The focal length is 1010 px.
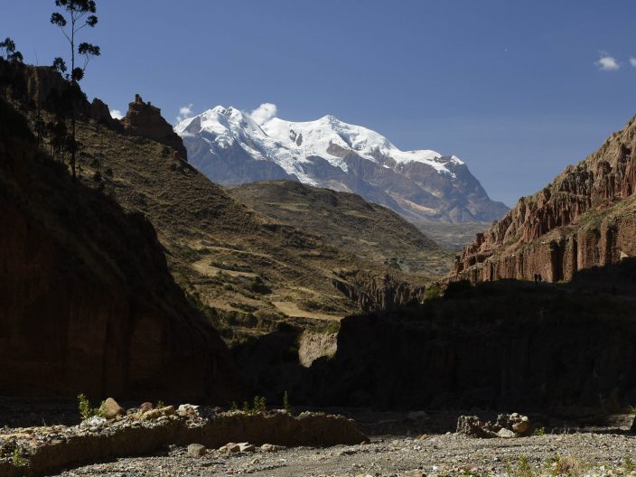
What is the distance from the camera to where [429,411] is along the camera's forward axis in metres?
45.8

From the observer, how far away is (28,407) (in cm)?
2971

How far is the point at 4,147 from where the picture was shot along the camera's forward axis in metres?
40.3

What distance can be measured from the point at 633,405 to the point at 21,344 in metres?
25.0

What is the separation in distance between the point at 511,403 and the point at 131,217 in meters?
24.0

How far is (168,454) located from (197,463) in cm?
128

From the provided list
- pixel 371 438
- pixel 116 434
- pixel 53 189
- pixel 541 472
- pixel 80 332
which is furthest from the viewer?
pixel 53 189

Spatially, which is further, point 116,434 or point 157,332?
point 157,332

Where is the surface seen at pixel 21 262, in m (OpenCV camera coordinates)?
(-10.35, 0.83, 35.37)

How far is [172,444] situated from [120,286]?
68.0 feet

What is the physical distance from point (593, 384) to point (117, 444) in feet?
102

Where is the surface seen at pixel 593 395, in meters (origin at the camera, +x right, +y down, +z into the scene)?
(12.54, 7.15, 45.72)

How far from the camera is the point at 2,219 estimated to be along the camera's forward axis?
34.9 meters

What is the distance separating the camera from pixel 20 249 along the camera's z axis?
3530 centimetres

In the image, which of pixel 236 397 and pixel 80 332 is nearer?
pixel 80 332

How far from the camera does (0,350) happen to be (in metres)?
33.8

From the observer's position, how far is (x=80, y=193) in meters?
50.6

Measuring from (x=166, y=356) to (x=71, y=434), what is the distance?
964 inches

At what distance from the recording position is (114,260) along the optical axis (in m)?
45.5

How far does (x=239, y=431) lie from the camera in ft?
77.6

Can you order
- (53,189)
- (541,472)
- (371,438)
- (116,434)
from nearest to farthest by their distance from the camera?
(541,472)
(116,434)
(371,438)
(53,189)

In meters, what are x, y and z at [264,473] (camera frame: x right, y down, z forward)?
(-1.02, 4.49, 19.27)

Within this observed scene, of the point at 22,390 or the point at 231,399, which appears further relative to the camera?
the point at 231,399
